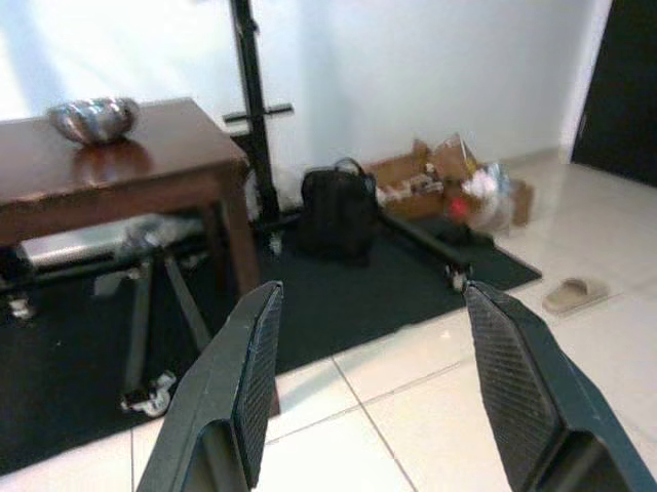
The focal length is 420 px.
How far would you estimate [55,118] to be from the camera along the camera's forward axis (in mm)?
728

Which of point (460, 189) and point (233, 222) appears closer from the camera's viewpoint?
point (233, 222)

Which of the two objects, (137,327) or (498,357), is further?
(137,327)

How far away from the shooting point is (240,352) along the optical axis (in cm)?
7.9

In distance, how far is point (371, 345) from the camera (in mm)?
1101

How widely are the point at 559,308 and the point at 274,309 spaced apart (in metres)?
1.262

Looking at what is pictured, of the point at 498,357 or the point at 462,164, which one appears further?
the point at 462,164

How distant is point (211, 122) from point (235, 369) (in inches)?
33.41

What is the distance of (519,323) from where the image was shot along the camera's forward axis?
0.084 metres

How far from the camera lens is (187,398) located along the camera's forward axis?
0.072 metres

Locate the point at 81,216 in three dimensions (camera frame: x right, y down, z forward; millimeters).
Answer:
(-355, -32, 591)

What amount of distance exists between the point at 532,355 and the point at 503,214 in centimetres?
153.8

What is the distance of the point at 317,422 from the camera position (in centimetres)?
91.2

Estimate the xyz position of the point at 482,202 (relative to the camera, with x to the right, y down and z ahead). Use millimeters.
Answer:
(559, -135, 1507)

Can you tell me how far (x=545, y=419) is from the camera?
0.229 feet

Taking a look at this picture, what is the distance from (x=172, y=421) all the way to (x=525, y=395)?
63 millimetres

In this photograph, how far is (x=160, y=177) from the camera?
60.8 centimetres

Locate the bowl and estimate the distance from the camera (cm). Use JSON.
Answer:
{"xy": [94, 117], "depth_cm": 72.5}
